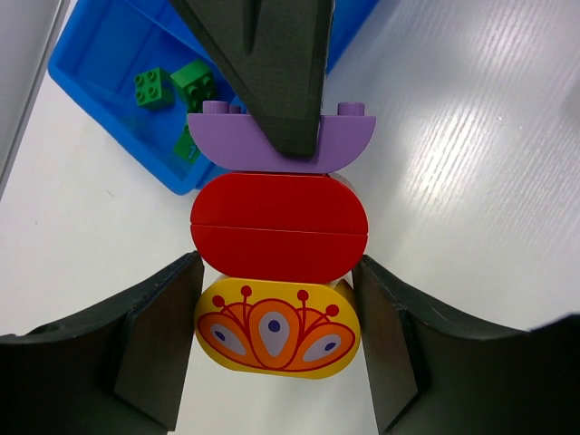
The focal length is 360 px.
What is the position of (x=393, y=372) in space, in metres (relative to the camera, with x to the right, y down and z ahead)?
(0.026, 0.040, 0.091)

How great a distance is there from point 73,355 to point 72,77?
332mm

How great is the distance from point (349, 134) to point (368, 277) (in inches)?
1.88

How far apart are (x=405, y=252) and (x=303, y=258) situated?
16.7 centimetres

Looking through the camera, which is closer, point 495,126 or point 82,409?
point 82,409

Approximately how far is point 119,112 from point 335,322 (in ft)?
0.91

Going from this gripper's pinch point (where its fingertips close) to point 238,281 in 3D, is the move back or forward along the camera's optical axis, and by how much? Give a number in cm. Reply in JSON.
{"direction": "back", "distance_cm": 2.3}

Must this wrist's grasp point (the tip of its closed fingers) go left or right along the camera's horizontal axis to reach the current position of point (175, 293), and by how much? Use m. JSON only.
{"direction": "left", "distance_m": 0.031}

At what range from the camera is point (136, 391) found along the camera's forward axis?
0.282 ft

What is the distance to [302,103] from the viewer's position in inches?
3.95

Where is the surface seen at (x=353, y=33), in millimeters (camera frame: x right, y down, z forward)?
(49, -150, 288)

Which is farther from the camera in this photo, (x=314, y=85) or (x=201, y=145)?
(x=201, y=145)

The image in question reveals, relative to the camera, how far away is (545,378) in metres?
0.04

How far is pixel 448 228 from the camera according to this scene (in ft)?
0.85

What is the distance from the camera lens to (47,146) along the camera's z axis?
43.3cm

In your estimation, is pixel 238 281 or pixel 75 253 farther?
pixel 75 253

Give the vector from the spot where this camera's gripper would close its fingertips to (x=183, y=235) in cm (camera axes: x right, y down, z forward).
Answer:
(-10.1, -0.2, 19.8)

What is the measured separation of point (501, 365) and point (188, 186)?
0.23m

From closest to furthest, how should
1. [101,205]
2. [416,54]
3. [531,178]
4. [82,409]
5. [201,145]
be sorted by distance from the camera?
[82,409] → [201,145] → [531,178] → [416,54] → [101,205]

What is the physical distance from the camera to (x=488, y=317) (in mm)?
245

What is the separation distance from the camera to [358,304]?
13.8 cm

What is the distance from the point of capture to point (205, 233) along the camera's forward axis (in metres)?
0.12

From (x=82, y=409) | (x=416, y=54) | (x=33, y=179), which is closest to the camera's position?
(x=82, y=409)

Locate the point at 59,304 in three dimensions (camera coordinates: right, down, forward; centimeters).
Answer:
(-27.3, 10.1, 40.9)

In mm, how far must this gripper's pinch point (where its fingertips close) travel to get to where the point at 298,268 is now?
27

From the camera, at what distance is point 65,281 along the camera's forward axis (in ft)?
1.34
